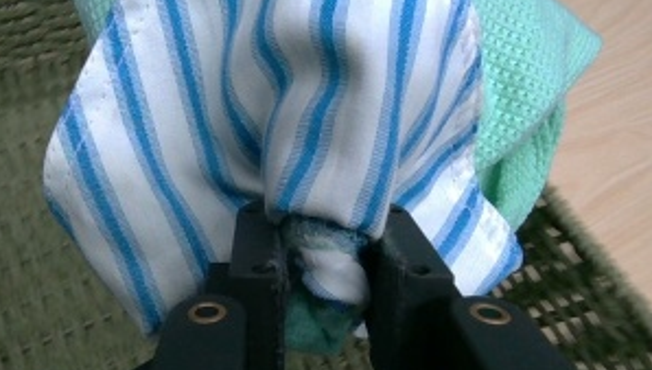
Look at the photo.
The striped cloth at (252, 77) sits 3.5 inches from the camera.
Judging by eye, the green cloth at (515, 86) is 4.5 inches from the camera.
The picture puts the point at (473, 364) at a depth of 2.5 inches.
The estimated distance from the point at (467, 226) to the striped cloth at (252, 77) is 2.1 inches.
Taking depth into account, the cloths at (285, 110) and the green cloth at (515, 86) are 2.3 inches apart.
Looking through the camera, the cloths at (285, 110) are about 3.3 inches away.
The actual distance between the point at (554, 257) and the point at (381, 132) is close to 5.8 inches.
